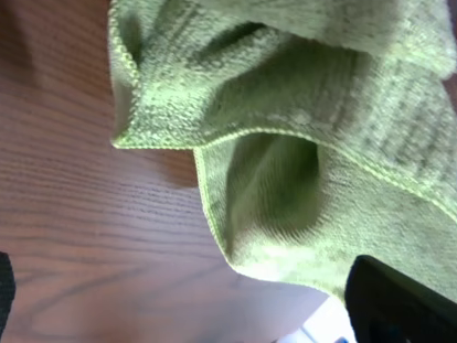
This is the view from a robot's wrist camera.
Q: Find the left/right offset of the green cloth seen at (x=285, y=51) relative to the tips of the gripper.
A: It's 4.1cm to the right.
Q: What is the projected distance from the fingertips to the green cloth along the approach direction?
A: The green cloth: 6.4cm.
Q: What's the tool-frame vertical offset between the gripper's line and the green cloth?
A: The green cloth is 4.5cm up.
